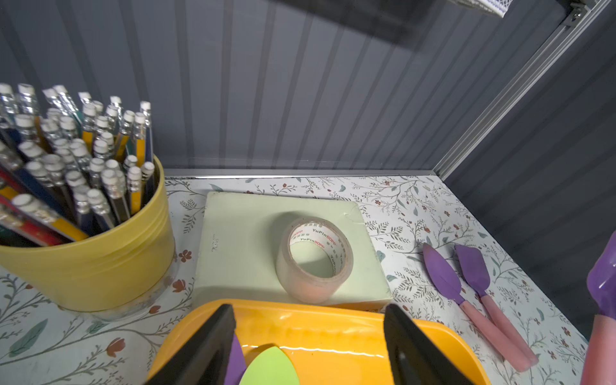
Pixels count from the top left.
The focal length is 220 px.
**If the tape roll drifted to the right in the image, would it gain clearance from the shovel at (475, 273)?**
no

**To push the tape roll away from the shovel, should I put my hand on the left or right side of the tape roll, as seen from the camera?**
right

